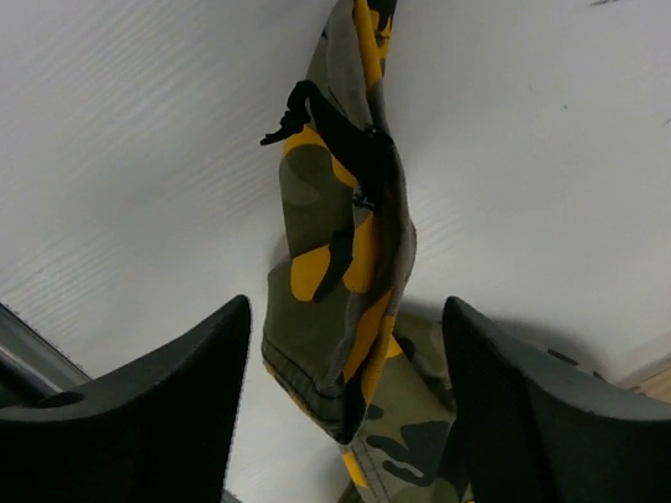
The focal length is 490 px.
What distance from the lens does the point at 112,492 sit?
2.61 inches

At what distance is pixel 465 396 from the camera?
0.419ft

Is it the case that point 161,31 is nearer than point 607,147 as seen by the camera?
Yes

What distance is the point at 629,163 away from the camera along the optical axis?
230 millimetres

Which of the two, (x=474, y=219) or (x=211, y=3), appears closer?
(x=211, y=3)

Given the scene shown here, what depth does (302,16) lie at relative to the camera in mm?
194

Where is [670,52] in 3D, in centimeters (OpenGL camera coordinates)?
(14.7, 8.7, -20.6)

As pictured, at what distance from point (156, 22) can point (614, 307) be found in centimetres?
27.3

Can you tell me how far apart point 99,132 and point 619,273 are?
0.888ft

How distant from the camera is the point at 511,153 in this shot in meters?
0.225

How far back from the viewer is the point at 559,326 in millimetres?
277

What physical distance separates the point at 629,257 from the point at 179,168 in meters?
0.236

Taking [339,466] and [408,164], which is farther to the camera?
[339,466]

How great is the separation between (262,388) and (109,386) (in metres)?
0.215

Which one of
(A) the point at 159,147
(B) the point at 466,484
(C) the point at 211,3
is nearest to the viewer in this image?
(C) the point at 211,3

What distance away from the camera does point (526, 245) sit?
0.818 feet

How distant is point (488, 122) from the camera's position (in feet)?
0.713

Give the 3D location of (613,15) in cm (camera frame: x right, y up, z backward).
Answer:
(11.7, 9.9, -19.7)

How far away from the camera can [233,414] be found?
132 millimetres

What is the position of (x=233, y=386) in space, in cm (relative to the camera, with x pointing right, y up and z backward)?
(-2.7, -3.6, -13.1)

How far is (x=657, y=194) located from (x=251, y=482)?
12.02 inches

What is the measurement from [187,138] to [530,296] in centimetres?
19.5

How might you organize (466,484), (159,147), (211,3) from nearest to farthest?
(211,3) < (159,147) < (466,484)
